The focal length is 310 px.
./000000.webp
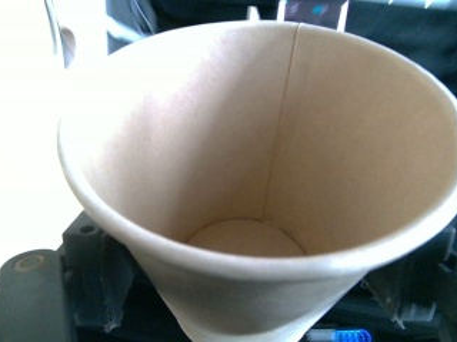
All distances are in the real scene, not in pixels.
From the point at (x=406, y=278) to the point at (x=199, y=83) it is 8 centimetres.
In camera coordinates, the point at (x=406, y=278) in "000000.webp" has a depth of 7 centimetres.
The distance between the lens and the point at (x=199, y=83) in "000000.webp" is 10 centimetres.
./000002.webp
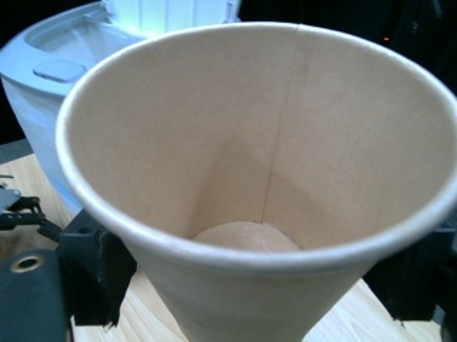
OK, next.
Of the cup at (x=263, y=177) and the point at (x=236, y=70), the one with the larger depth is the cup at (x=263, y=177).
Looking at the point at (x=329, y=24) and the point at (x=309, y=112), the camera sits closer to the point at (x=309, y=112).
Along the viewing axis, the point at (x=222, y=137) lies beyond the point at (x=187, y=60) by 3 centimetres.
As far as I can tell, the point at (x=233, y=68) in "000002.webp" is 10 centimetres from the camera.
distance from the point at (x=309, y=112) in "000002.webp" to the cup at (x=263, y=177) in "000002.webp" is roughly 5 centimetres
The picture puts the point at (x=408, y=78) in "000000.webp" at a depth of 8 centimetres.
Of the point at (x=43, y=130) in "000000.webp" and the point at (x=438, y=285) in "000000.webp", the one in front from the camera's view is the point at (x=438, y=285) in "000000.webp".
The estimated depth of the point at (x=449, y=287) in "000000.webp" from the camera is 7 centimetres.
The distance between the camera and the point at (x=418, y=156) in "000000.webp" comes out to 7 centimetres.
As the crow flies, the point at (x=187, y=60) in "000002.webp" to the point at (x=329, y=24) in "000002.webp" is 171 centimetres.
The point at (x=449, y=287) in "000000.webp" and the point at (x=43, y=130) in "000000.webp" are 35 centimetres apart.
